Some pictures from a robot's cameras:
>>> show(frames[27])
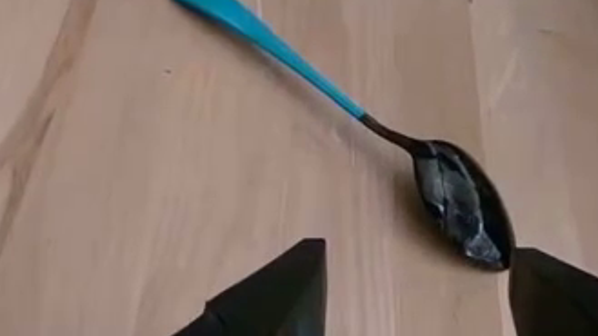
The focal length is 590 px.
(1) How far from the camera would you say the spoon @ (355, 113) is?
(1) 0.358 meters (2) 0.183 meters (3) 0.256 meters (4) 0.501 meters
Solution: 3
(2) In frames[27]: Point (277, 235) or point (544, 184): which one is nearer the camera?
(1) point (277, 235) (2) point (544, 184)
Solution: 1
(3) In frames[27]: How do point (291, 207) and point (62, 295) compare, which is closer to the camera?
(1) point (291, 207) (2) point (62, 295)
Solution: 2
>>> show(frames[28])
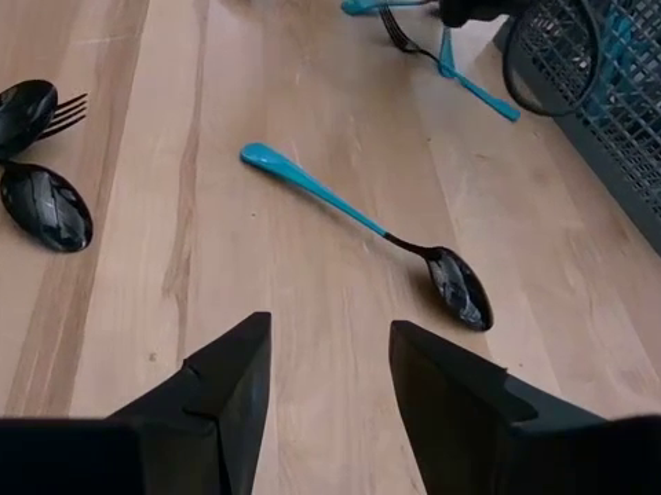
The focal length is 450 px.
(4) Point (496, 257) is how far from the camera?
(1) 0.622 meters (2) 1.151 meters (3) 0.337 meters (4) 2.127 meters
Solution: 3
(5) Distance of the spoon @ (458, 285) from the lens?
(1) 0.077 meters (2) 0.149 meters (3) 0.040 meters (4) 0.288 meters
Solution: 4
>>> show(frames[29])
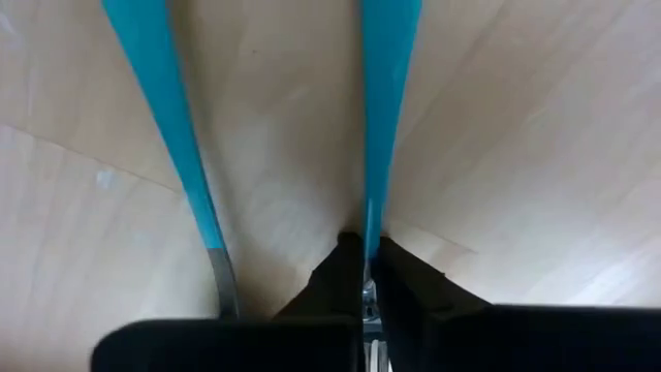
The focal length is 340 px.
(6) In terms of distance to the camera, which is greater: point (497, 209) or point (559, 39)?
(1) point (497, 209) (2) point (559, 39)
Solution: 1
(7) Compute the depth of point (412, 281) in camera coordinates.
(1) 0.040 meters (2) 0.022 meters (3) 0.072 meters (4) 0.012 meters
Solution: 3
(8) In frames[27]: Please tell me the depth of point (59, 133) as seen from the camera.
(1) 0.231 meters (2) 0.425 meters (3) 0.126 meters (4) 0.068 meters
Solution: 1
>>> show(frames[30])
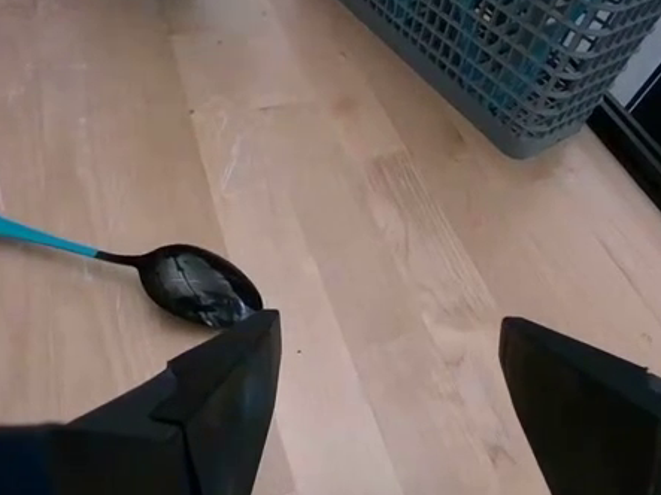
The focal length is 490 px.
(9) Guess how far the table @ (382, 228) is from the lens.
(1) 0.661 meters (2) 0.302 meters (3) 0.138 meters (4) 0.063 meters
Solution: 2
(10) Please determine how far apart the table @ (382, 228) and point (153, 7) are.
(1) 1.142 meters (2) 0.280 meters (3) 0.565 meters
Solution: 2
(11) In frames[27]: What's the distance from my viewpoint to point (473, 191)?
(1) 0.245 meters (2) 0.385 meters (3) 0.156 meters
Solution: 1
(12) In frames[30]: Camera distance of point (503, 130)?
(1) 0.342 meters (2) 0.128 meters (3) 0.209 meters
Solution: 1
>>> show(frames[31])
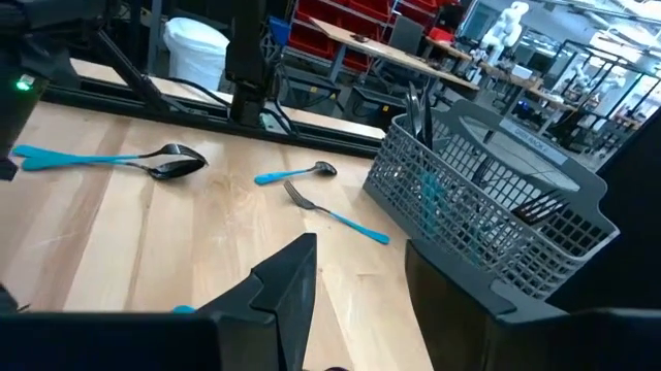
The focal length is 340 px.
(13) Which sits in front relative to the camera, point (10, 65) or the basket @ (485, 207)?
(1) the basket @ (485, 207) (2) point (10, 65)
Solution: 2
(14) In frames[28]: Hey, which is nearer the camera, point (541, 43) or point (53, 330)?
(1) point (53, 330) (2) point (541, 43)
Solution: 1
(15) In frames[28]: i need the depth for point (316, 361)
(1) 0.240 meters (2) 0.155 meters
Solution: 1
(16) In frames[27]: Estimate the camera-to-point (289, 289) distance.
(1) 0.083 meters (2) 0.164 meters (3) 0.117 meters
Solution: 1
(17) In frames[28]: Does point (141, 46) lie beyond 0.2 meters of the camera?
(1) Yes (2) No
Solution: 1
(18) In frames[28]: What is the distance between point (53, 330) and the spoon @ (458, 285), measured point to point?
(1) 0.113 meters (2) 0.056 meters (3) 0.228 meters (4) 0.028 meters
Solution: 3
